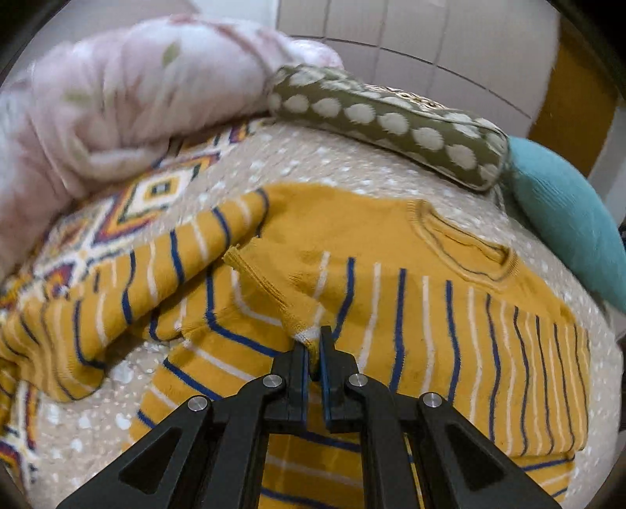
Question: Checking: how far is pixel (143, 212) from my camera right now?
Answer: Roughly 0.211 m.

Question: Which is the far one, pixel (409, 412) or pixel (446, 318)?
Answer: I think pixel (446, 318).

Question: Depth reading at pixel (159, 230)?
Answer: Pixel (159, 230) sits about 0.193 m away.

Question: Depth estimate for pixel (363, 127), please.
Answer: That's 0.305 m.

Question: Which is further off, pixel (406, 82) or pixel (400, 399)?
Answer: It would be pixel (406, 82).

